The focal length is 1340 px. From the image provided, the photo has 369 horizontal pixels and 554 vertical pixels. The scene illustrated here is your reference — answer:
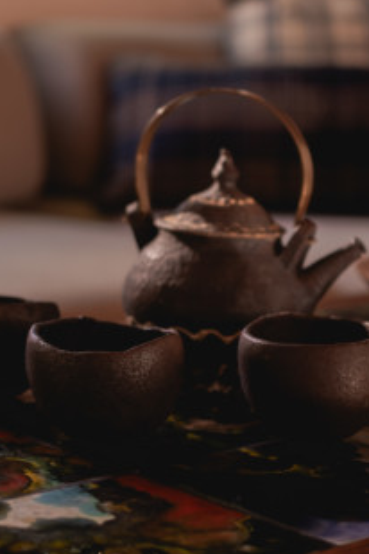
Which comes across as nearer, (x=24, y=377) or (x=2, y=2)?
(x=24, y=377)

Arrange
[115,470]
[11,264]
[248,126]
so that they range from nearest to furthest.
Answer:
[115,470], [11,264], [248,126]

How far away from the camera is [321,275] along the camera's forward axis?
43.9 inches

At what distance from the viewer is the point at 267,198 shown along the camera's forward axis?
2292mm

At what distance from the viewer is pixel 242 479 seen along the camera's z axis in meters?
0.90

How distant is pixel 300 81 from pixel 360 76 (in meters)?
0.12

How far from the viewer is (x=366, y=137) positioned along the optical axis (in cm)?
235

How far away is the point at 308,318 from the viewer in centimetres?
103

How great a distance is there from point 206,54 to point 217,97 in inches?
13.9

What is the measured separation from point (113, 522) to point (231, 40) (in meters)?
1.99

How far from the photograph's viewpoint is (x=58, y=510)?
32.3 inches

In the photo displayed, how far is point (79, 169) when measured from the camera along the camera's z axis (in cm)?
253

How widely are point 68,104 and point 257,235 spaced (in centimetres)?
148

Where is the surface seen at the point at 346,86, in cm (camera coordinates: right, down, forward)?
(29, -34, 238)

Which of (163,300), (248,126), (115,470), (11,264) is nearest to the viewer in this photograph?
(115,470)

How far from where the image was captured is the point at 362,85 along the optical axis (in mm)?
2389

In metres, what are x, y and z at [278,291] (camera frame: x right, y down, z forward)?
(0.08, 0.01, 1.09)

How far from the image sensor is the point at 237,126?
2.29 metres

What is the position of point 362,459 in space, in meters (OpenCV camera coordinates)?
(0.13, 0.13, 0.95)

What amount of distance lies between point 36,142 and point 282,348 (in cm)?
157

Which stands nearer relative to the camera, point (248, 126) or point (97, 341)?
point (97, 341)

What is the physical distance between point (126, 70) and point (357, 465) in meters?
1.61
